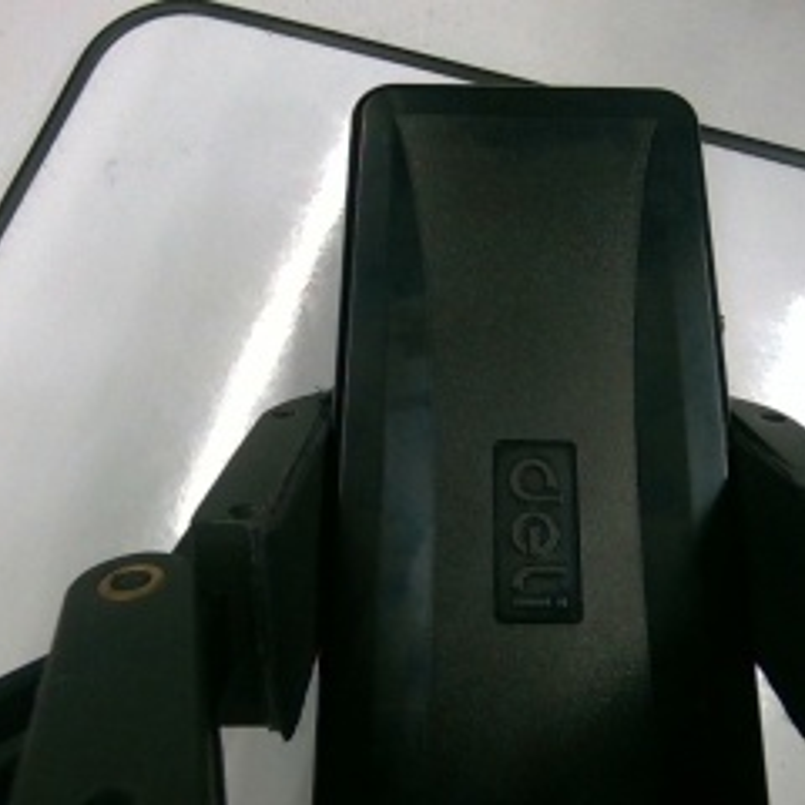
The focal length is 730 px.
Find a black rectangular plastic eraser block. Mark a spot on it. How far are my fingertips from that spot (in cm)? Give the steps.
Where the fingertips would meet: at (522, 444), depth ≈ 11.2 cm
Black rectangular plastic eraser block: at (538, 669), depth ≈ 7.1 cm
Ahead = object depth - fingertip depth = 7.1 - 11.2 = -4.1 cm
Right of the fingertips ≈ -0.2 cm
Down from the fingertips ≈ 2.0 cm
Total distance = sqrt(ahead^2 + right^2 + down^2) = sqrt((-4.1)^2 + (-0.2)^2 + 2.0^2) = 4.6 cm
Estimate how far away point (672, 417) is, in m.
0.080
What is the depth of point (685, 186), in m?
0.088
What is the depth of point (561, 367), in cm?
8.1
